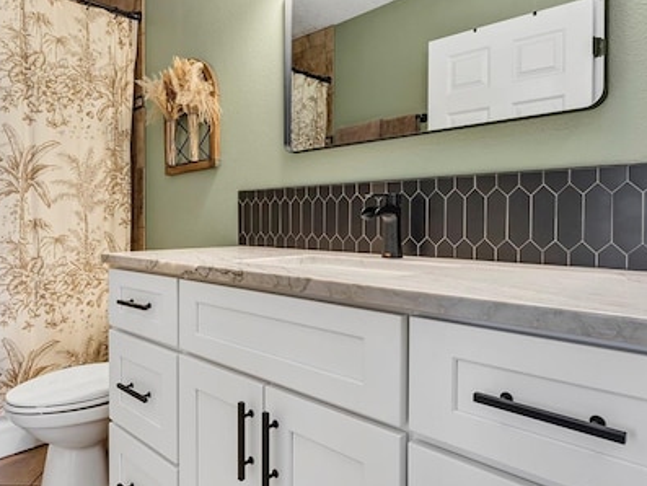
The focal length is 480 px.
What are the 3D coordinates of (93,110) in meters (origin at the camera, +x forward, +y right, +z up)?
(2.16, -1.09, 0.63)

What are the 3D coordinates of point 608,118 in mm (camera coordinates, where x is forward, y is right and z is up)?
(1073, 579, 259)

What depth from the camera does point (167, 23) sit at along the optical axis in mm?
2183

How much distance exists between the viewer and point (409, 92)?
53.3 inches

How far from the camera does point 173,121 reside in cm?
210

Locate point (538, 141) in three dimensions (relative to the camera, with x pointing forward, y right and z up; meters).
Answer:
(1.17, 0.48, 0.23)

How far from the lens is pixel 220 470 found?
105cm

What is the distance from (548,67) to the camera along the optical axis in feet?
3.73

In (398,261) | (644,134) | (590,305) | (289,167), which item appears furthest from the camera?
(289,167)

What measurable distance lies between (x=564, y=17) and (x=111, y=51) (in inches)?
76.4

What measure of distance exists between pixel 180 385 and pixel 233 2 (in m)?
1.46

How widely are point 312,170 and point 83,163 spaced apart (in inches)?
47.0

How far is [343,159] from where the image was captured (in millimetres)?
1530

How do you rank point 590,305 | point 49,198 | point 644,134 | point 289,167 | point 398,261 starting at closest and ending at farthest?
point 590,305, point 644,134, point 398,261, point 289,167, point 49,198

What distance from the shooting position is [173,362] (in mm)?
1158

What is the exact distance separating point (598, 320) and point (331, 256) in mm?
889

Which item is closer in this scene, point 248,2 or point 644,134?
point 644,134

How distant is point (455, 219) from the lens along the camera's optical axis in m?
1.27

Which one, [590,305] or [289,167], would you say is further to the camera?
[289,167]

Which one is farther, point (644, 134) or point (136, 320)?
point (136, 320)

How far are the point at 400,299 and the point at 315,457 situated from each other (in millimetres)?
356

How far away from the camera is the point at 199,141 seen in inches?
78.9

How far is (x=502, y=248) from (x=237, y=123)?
3.68 feet
